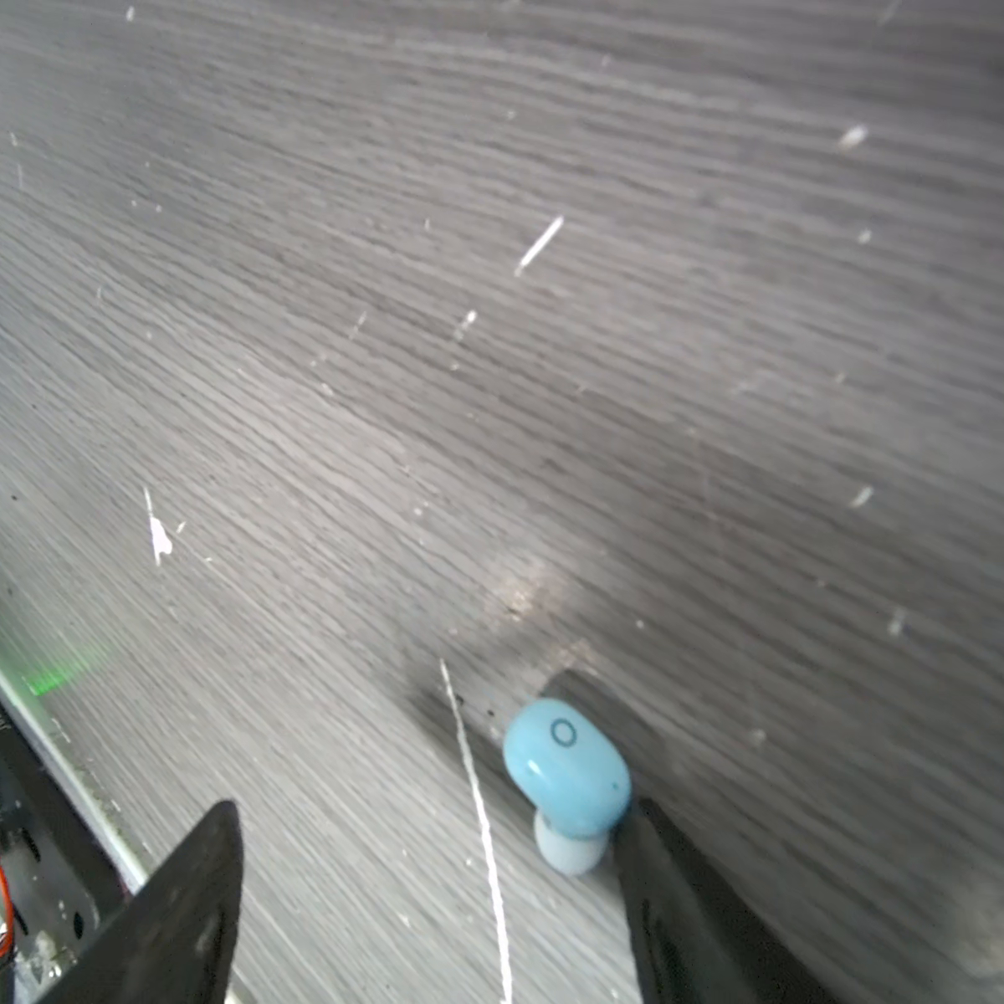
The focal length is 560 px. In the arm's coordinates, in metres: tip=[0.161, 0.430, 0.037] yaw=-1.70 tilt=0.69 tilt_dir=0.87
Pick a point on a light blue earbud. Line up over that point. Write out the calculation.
Light blue earbud: pixel (562, 761)
Spot straight below the gripper: (489, 768)
Offset right in the image ≈ 0.020 m
Offset up in the image ≈ 0.013 m
Image right, in the arm's axes = (cos(yaw), sin(yaw)) = (cos(-1.70), sin(-1.70)) = (-0.129, -0.992)
Image up, in the arm's axes = (-sin(yaw), cos(yaw)) = (0.992, -0.129)
Move = offset right × image right + offset up × image up = 0.020 × (-0.129, -0.992) + 0.013 × (0.992, -0.129) = (0.010, -0.022) m
Goal = tip + move = (0.161, 0.430) + (0.010, -0.022) = (0.171, 0.408) m
Length of the move = √(0.010² + (-0.022)²) = 0.024 m
Lined up before the move (within 0.02 m)? 0.024 ≥ 0.02, so no
